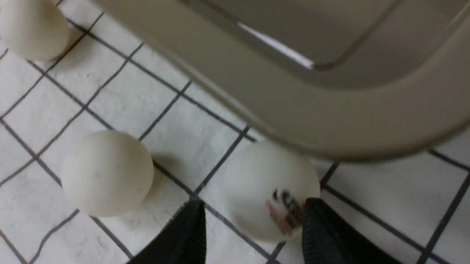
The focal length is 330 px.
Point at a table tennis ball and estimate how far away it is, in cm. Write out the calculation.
Pixel: (107, 178)
Edge pixels: (107, 131), (107, 216)
Size in the image = 216 - 131 = 85 px
Real size: about 3.8 cm
Distance from the camera = focal length * real size / size in the image = 330 * 3.8 / 85 = 14.8 cm
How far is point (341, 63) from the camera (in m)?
0.182
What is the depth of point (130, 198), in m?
0.151
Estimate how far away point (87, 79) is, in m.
0.216
